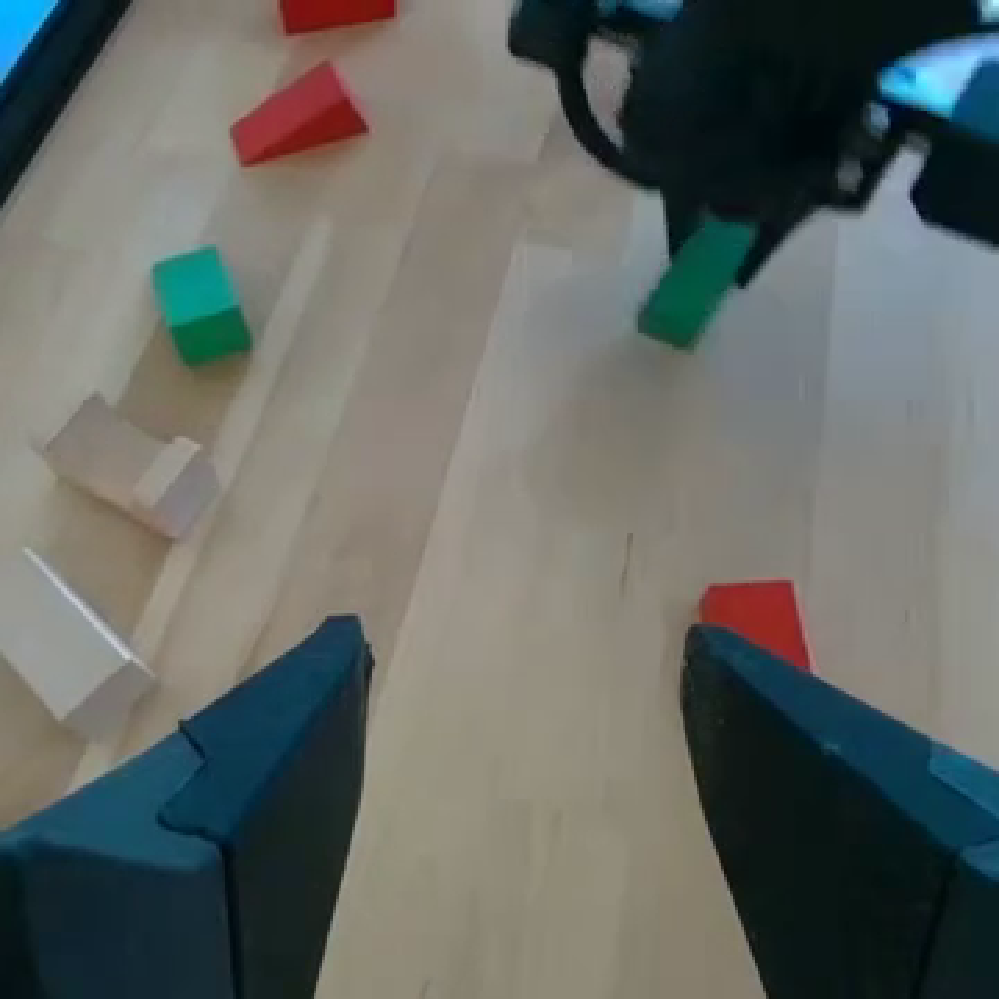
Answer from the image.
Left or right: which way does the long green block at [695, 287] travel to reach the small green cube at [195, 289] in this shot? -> left
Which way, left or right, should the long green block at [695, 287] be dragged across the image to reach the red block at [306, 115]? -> left
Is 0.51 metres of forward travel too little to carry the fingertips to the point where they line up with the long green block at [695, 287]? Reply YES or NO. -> NO
